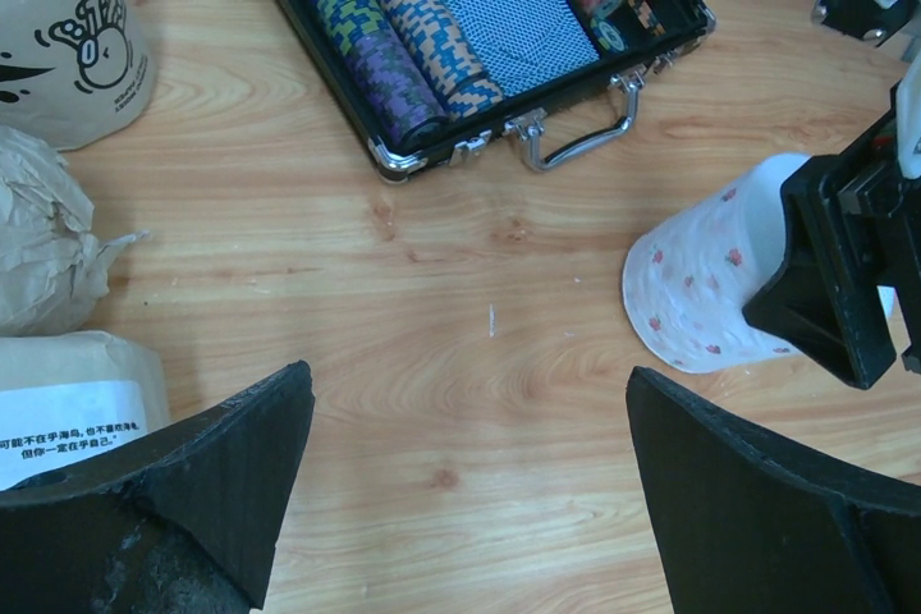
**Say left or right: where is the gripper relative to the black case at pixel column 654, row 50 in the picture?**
left

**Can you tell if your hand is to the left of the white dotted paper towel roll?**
yes

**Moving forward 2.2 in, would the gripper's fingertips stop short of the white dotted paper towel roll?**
yes

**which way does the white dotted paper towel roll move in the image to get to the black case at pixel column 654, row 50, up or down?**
up

